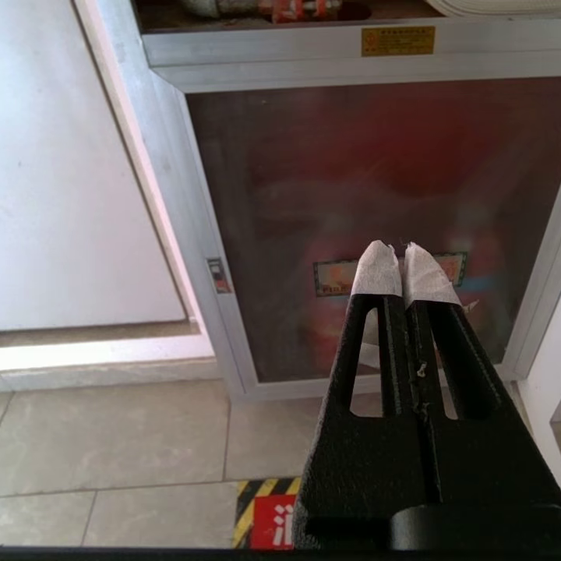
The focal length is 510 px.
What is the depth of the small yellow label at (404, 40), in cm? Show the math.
Physical size ≈ 9.1 cm
Endpoints: (362, 42), (434, 39)
Size in pixels = √((434 − 362)² + (42 − 39)²) = 72 px
Distance = focal length × physical size / size in pixels = 510 × 9.1 / 72 = 64.5 cm
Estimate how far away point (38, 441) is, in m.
1.287
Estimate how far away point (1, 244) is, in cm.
107.8
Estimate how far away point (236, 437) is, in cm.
130.2
